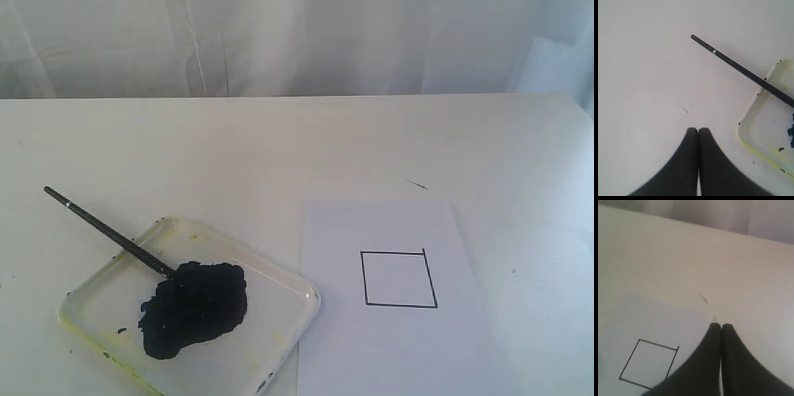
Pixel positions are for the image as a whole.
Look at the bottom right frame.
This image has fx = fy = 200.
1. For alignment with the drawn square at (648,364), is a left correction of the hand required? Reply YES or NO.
YES
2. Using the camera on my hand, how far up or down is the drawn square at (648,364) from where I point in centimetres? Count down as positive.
20.9
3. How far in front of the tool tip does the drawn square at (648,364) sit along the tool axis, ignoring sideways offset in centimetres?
22.7
